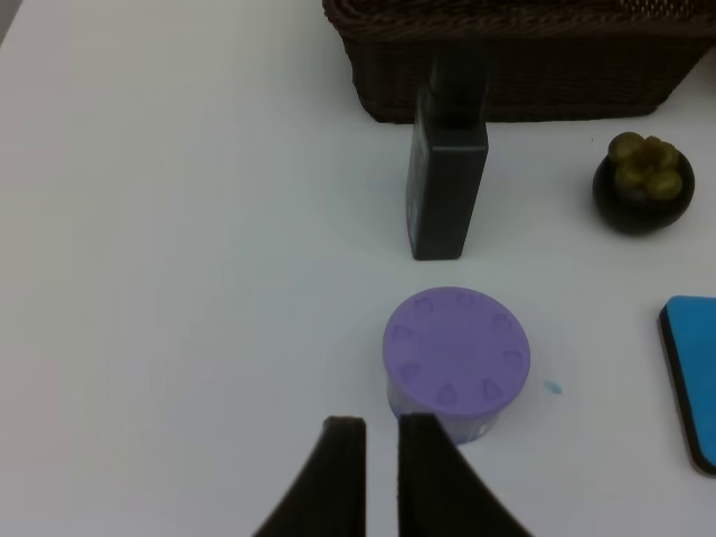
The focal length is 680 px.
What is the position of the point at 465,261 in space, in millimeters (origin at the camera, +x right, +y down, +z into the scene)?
(68, -8, 451)

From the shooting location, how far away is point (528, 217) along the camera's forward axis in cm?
47.5

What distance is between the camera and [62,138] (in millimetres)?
506

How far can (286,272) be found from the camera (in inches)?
17.36

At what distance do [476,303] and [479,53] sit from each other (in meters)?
0.13

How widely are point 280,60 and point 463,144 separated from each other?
258 mm

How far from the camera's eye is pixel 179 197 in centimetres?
47.6

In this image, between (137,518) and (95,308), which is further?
(95,308)

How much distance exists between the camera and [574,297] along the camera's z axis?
43.6cm

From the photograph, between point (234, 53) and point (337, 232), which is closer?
point (337, 232)

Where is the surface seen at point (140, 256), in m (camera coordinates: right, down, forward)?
(-0.146, -0.011, 0.444)

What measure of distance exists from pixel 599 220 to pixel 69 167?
376mm

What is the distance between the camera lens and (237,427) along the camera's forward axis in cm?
37.7

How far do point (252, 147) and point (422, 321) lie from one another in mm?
222

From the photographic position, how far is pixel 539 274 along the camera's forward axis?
17.55 inches

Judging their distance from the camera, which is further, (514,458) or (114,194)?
(114,194)

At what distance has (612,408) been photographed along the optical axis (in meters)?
0.39
